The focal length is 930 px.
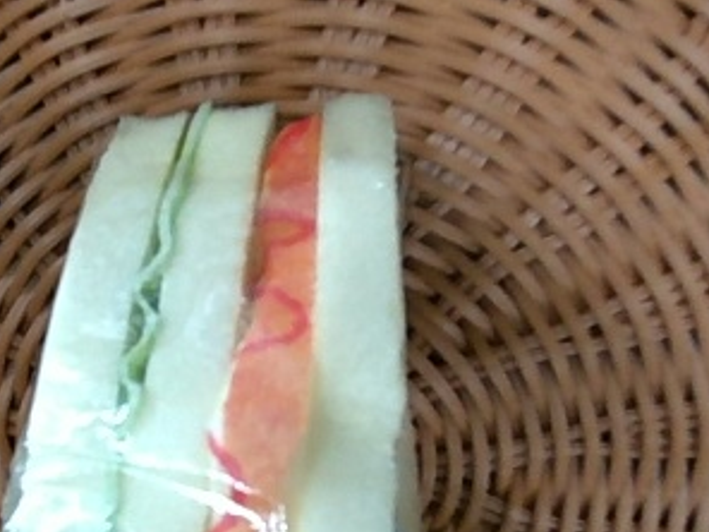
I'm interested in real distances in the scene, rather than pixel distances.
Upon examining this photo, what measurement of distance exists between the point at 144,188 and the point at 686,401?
10.6 cm

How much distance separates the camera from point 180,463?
0.385 feet

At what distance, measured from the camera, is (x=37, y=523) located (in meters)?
0.12

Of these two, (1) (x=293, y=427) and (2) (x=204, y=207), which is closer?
(1) (x=293, y=427)

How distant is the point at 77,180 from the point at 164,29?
3.3cm

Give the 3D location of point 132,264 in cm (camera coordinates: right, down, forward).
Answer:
(-3.3, 0.0, 13.5)

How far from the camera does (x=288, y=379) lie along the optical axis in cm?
12.3

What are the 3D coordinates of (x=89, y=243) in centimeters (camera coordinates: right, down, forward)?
(-4.0, -0.3, 13.9)

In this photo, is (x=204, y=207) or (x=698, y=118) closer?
(x=204, y=207)

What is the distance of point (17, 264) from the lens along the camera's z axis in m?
0.18

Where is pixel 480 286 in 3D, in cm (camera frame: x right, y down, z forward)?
(2.3, 0.4, 17.6)

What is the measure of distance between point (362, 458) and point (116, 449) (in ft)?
0.11

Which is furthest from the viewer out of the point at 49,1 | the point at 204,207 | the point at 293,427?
the point at 49,1

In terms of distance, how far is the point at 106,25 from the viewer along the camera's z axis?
0.17 m

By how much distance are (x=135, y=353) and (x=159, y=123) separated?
4.5 centimetres

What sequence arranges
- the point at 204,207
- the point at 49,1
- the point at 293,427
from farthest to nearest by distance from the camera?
the point at 49,1, the point at 204,207, the point at 293,427

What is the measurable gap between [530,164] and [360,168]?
0.04 meters

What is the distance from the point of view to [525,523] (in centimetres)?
18.5

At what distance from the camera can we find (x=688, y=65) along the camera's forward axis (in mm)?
167

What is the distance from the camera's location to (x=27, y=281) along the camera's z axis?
17.8 cm

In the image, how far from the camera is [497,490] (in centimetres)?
18.4

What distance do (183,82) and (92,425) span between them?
0.07 meters

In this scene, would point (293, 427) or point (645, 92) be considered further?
point (645, 92)
